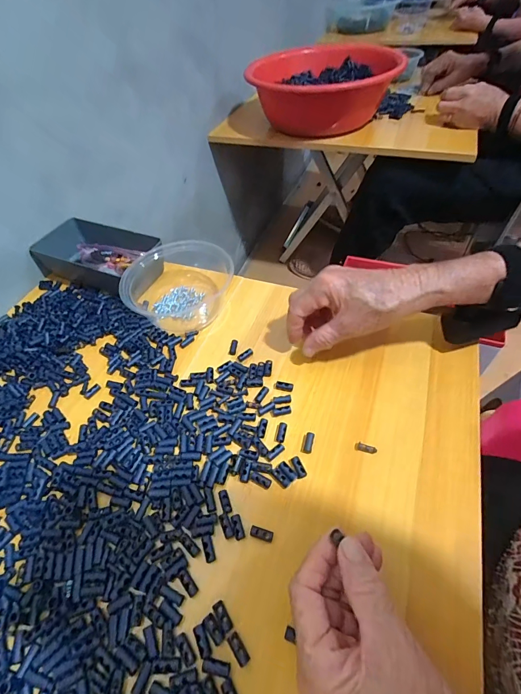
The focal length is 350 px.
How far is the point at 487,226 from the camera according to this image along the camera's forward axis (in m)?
0.834

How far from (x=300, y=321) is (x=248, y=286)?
145 millimetres

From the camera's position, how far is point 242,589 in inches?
10.69

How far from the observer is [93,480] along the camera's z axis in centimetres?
32.1

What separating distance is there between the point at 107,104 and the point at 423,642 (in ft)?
2.489

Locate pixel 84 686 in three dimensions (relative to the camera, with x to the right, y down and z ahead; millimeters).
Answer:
(-118, 225, 238)

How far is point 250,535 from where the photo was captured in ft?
0.956

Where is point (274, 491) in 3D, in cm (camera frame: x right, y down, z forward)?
(1.1, 12.5, 31.2)

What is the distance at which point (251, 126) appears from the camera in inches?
33.65

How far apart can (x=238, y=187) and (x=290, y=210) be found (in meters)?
0.274

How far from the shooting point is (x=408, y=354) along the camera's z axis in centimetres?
39.7

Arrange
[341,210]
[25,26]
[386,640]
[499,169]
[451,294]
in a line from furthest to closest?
[341,210], [499,169], [25,26], [451,294], [386,640]

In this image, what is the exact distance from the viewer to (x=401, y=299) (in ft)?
1.049

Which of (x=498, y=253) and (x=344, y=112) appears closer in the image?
(x=498, y=253)

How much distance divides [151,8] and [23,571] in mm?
809

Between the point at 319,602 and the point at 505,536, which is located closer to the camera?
the point at 319,602

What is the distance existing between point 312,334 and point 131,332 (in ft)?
0.744

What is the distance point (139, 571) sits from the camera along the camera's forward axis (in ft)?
0.915

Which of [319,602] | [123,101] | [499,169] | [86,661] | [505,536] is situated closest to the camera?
[319,602]

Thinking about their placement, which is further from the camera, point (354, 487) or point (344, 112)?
point (344, 112)

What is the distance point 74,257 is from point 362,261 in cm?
70.6

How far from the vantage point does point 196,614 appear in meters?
0.261

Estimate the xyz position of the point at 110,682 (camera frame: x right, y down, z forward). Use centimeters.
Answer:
(-10.1, 22.3, 23.9)
